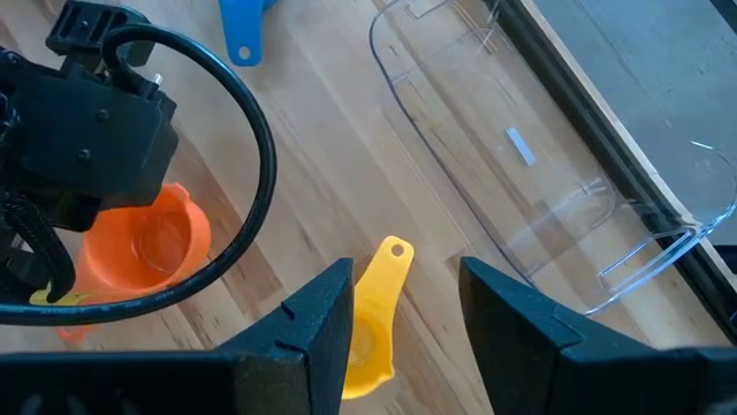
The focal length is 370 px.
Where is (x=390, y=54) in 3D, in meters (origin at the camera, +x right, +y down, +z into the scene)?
(0.015, -0.152, 0.368)

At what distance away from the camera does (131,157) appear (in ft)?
0.561

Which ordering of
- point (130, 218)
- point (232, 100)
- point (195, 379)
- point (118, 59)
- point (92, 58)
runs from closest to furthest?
point (195, 379) < point (118, 59) < point (92, 58) < point (130, 218) < point (232, 100)

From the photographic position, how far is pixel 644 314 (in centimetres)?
35.0

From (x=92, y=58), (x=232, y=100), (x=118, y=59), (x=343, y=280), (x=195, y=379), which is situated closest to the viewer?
(x=195, y=379)

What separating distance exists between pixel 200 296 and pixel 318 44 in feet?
0.865

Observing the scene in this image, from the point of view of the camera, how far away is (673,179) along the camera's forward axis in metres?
0.435

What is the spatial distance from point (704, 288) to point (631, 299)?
6.9cm

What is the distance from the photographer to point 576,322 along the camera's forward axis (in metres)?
0.067

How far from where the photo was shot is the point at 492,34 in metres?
0.375

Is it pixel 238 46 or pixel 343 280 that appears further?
pixel 238 46

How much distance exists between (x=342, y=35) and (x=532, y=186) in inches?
9.37

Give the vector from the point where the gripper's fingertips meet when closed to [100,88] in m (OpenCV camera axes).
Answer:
(-0.137, -0.074, 0.060)

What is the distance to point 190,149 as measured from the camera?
1.146 ft

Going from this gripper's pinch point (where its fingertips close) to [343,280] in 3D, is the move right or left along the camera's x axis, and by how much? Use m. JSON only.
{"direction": "left", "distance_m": 0.018}

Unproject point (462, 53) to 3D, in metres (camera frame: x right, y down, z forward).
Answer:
(0.086, -0.155, 0.371)

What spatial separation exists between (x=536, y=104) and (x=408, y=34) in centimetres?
14.5

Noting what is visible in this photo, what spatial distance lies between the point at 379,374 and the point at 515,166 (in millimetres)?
227

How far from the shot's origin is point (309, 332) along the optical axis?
63 millimetres

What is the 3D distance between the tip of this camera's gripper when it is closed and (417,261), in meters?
0.242

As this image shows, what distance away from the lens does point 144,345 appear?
12.94 inches

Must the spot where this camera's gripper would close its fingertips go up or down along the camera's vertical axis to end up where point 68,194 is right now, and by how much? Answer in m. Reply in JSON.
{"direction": "up", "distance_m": 0.025}

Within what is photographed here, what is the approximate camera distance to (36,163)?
161mm

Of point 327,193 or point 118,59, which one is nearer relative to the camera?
point 118,59

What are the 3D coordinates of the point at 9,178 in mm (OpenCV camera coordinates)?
(-162, -13, 164)

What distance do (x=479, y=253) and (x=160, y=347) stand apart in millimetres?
302
